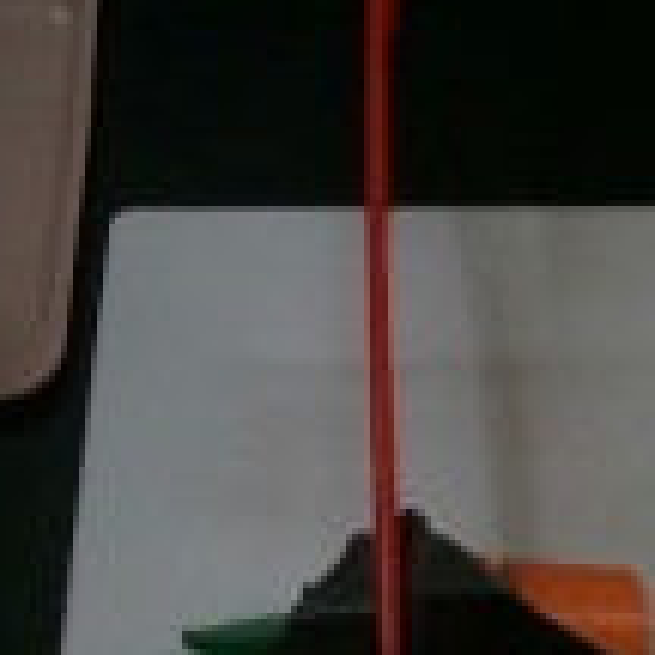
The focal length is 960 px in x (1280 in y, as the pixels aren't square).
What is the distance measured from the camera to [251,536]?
0.995ft

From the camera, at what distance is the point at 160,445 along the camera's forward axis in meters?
0.321

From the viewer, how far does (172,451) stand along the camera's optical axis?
320 millimetres

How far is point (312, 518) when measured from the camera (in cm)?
30.7

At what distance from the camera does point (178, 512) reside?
1.009 ft

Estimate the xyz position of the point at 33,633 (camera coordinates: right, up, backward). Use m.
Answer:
(-0.089, -0.070, -0.287)

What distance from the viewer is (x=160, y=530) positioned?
30.4 centimetres

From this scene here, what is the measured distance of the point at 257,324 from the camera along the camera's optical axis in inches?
13.81

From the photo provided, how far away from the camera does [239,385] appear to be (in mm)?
335

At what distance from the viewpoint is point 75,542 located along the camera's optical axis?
30.2cm

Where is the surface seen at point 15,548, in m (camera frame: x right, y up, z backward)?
(-0.099, -0.053, -0.302)
